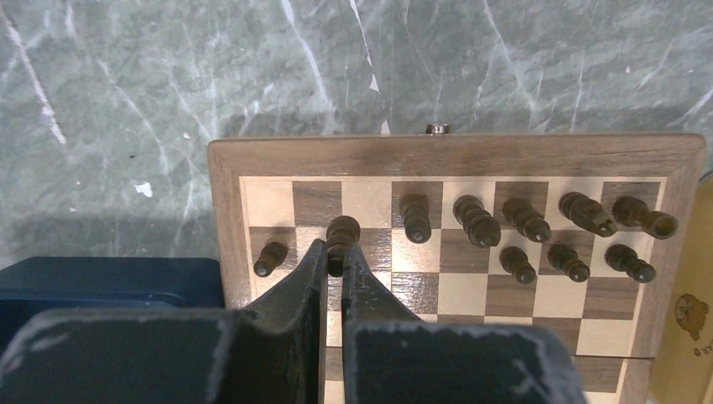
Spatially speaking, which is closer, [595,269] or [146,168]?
[595,269]

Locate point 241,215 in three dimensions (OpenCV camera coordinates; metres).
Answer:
(-0.074, 0.007, 0.235)

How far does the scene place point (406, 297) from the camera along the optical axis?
240 mm

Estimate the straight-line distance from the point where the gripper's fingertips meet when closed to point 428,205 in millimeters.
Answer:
89

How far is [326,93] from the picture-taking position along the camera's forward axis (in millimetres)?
234

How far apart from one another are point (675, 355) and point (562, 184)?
148 millimetres

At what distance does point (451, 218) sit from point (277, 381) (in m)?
0.184

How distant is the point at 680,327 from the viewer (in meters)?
0.236

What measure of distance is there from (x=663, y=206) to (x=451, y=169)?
0.410 feet

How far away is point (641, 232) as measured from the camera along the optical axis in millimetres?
214

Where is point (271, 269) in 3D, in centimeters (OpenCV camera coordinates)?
(-5.0, 3.9, 21.7)

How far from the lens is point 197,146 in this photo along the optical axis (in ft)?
0.824

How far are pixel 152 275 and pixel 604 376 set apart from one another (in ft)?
1.031

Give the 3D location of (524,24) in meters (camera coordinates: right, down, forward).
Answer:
(0.100, -0.106, 0.212)

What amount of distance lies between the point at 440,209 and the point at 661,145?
0.414ft

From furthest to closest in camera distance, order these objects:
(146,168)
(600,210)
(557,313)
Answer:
(146,168)
(557,313)
(600,210)

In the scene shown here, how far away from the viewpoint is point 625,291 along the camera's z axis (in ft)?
0.736

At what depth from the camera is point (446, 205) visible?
0.725 feet

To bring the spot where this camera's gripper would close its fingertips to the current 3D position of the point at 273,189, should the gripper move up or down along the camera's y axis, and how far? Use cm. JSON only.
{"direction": "up", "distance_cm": 2.7}

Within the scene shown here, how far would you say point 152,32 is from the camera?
233 millimetres

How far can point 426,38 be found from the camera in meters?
0.219

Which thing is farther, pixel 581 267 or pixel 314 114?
pixel 314 114

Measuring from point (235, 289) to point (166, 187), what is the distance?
90 mm

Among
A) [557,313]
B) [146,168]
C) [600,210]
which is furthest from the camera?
[146,168]

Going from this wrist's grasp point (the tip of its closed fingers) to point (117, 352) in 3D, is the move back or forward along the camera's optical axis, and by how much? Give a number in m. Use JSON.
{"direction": "back", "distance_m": 0.117}

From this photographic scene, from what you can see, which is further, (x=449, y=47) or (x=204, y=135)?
(x=204, y=135)

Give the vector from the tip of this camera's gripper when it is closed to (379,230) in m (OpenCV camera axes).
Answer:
(0.021, -0.001, 0.079)
